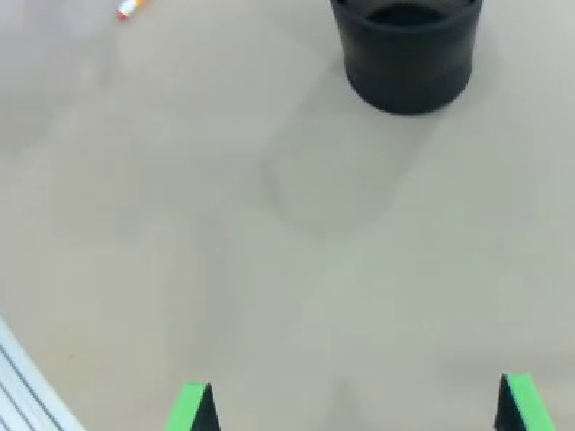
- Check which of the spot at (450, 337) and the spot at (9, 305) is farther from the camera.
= spot at (9, 305)
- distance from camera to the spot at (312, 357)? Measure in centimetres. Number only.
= 30.2
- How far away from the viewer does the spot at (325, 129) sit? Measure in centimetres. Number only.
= 32.8
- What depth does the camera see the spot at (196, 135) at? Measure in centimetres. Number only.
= 34.8
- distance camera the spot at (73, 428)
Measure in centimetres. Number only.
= 47.1
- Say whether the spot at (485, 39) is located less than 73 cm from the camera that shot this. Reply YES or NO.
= YES
